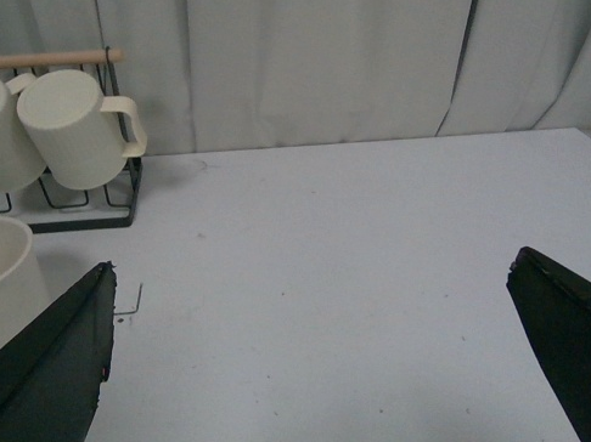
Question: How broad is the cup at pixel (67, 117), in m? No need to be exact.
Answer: ~0.09 metres

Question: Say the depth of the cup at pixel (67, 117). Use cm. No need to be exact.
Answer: ~43 centimetres

